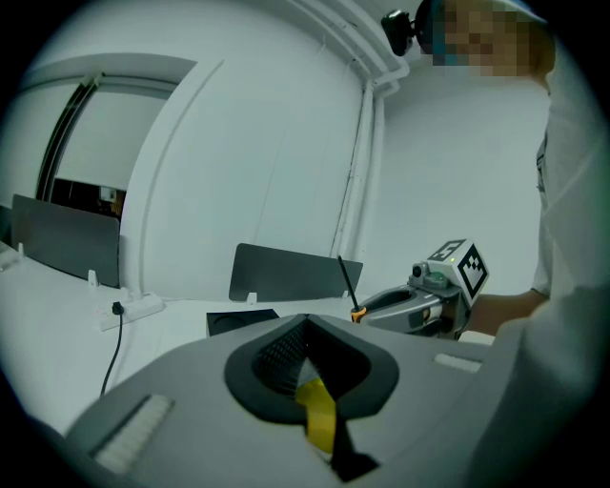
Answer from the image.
> I want to know how far the spot at pixel [388, 139] is from the spot at pixel [350, 326]. Answer in millimetres.
1561 mm
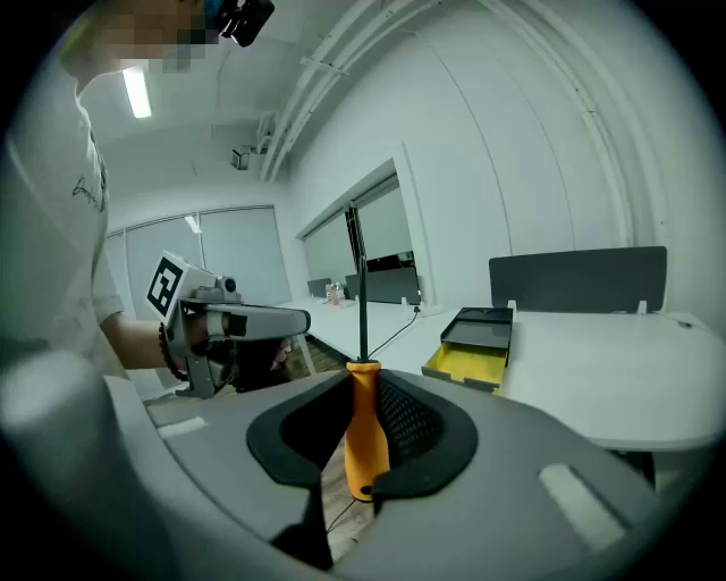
> I want to know how far the spot at pixel [342, 131] is from the screwdriver at [365, 436]. Answer in millimetres.
2077 mm
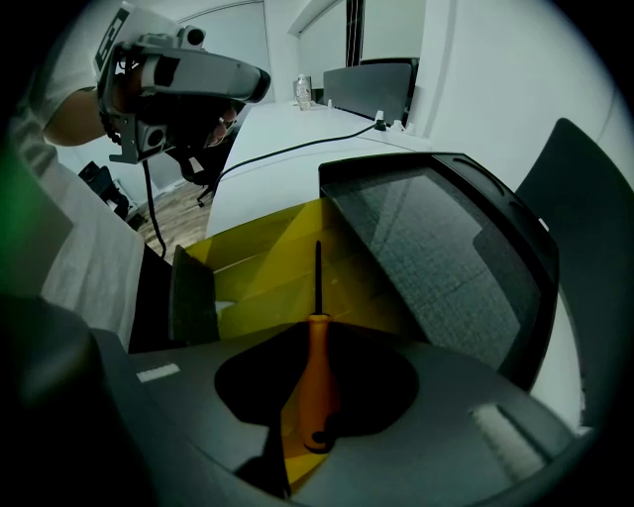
> I want to know how far the spot at pixel [219, 282] is from the open yellow container at [259, 262]. Answer in millimetres.
49 mm
